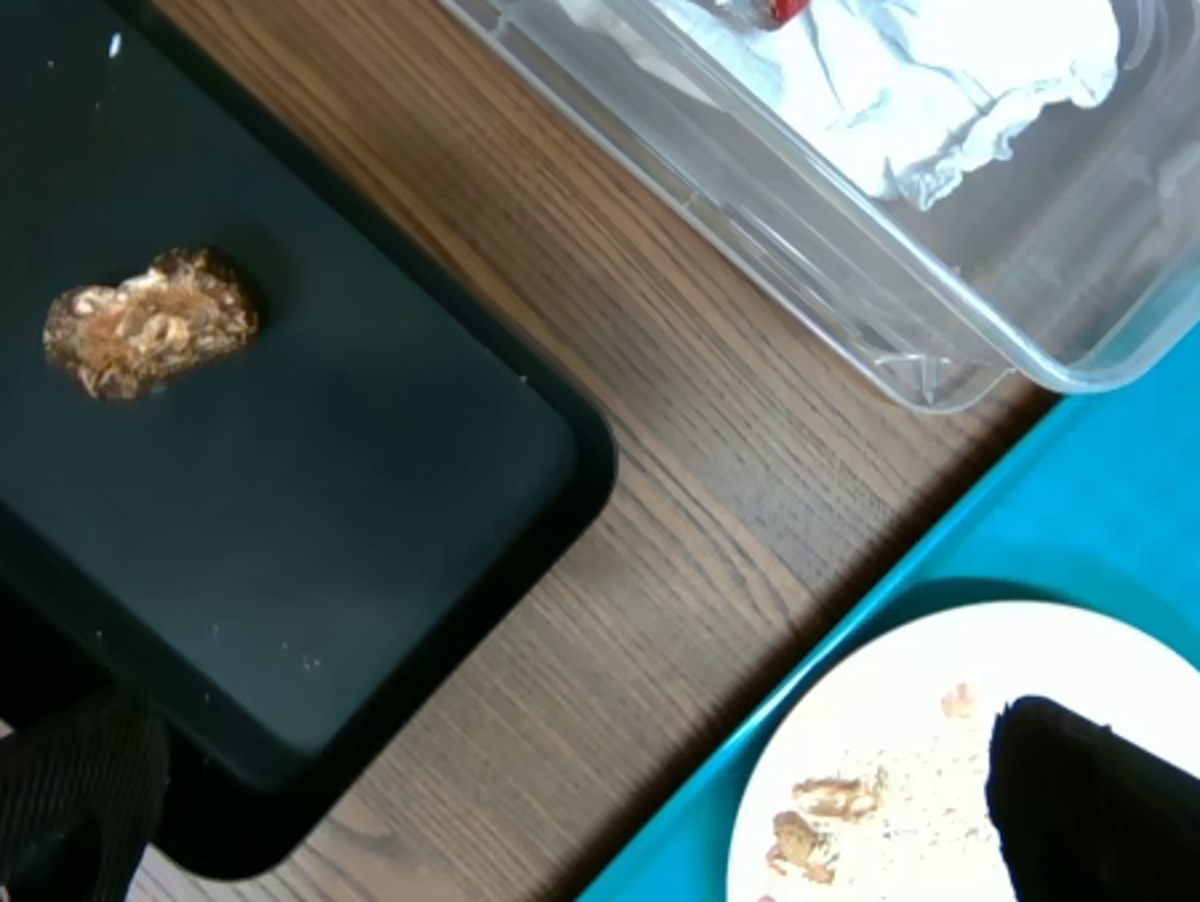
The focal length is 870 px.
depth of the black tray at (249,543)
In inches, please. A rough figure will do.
12 in.
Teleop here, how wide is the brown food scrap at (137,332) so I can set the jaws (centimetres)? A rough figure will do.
3 cm.
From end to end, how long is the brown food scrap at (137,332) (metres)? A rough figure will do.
0.06 m.
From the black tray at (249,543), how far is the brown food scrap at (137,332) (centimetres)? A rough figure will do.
8 cm.
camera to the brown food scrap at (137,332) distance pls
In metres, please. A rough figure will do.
0.27 m.
